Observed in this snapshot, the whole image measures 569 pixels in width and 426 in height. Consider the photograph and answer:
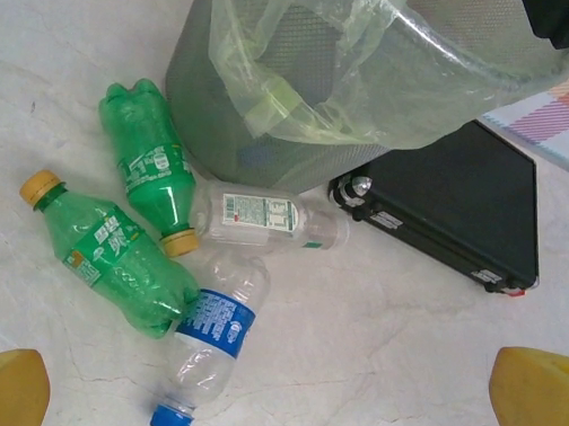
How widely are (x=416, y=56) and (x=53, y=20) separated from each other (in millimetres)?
369

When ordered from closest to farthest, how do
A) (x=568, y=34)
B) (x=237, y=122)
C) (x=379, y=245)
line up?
(x=568, y=34) → (x=237, y=122) → (x=379, y=245)

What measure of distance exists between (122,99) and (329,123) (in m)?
0.195

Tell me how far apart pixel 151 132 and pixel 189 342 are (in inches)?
7.04

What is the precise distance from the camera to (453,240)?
52.8 centimetres

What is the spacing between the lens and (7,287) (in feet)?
1.110

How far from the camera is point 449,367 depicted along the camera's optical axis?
54.7 centimetres

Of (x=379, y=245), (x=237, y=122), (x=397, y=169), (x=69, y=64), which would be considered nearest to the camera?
(x=237, y=122)

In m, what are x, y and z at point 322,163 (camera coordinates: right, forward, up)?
(0.032, 0.381, 0.042)

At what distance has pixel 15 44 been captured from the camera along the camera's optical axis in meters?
0.396

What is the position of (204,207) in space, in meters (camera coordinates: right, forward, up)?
(-0.071, 0.391, 0.005)

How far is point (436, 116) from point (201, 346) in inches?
9.49

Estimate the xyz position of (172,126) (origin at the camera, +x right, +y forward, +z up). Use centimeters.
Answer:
(-10.2, 39.7, 7.8)

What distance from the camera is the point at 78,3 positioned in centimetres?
44.0

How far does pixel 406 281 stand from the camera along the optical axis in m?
0.553

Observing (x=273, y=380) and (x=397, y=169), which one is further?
(x=397, y=169)

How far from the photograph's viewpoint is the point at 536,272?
58.4 centimetres

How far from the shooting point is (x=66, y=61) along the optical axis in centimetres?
41.6

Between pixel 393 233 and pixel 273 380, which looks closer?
pixel 273 380

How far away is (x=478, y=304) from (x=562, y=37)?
430 mm

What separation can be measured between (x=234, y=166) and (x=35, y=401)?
13.12 inches

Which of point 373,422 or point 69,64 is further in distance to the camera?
point 373,422

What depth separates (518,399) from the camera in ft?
0.286
